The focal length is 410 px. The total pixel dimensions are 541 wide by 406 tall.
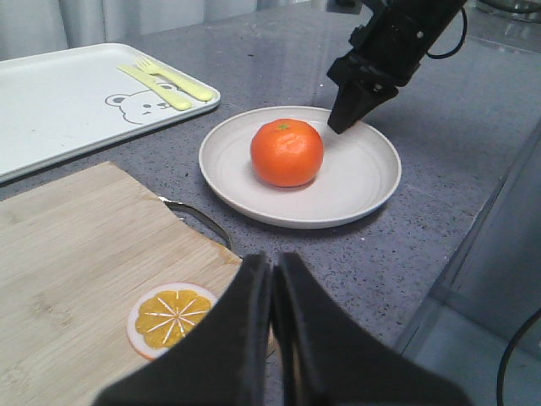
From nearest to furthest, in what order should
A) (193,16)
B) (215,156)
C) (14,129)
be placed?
1. (215,156)
2. (14,129)
3. (193,16)

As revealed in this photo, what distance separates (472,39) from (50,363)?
3.280ft

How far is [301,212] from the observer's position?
1.245 ft

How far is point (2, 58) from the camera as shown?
0.629 meters

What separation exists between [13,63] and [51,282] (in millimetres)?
436

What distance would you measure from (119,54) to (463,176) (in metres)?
0.533

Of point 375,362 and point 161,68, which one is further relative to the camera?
point 161,68

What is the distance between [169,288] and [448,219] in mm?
265

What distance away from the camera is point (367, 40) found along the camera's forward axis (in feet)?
1.320

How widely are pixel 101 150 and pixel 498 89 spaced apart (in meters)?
0.619

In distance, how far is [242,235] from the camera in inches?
13.84

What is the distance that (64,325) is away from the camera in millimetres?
251

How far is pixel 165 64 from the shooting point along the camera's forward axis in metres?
0.621

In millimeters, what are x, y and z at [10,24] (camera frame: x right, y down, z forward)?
(-380, -232, 607)

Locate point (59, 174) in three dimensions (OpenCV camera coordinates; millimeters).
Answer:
(-201, -9, 397)

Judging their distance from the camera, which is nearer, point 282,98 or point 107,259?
point 107,259

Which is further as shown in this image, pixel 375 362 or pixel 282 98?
pixel 282 98

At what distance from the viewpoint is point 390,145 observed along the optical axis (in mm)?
446

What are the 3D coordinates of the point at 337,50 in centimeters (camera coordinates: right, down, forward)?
(12.7, -25.6, 79.6)

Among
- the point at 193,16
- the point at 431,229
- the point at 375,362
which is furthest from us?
the point at 193,16

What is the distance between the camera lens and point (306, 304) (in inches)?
3.50

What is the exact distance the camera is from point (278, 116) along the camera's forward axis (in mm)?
487

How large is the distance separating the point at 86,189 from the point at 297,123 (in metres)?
0.199
